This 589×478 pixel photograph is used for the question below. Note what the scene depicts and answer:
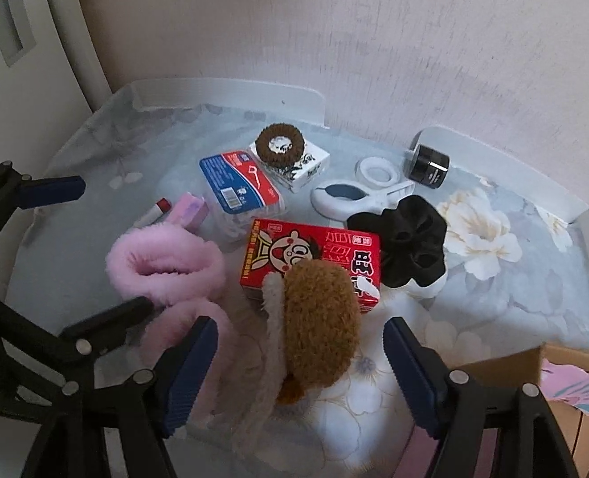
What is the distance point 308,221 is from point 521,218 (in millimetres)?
225

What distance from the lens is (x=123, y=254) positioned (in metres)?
0.13

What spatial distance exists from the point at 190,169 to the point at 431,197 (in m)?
0.22

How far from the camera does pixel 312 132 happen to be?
0.834ft

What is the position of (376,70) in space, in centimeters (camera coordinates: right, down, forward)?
(7.1, -14.8, 19.9)

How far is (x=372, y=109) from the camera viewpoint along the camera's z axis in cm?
23.1

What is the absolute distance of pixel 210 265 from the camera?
0.493ft

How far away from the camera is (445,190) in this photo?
0.725 feet

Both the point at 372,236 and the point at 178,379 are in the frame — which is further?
the point at 372,236

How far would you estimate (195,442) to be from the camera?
0.13 metres

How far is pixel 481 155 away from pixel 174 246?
0.28 meters

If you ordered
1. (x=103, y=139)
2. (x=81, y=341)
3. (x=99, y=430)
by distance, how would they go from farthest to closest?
(x=103, y=139) > (x=81, y=341) > (x=99, y=430)

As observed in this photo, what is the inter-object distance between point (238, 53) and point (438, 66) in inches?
7.40

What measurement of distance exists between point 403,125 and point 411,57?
0.232ft

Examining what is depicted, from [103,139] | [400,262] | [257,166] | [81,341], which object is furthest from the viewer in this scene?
[103,139]

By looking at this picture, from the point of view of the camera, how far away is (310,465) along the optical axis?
12.0 cm

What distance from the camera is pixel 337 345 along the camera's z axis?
10.5 centimetres

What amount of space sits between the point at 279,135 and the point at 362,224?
0.10 meters

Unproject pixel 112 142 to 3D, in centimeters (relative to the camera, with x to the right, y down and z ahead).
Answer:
(-22.0, -11.9, 26.3)

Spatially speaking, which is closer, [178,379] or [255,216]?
[178,379]

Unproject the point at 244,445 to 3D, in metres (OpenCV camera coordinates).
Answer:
(-0.030, 0.123, 0.128)

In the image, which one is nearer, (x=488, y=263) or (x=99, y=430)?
(x=99, y=430)

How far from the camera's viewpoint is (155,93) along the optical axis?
11.27 inches
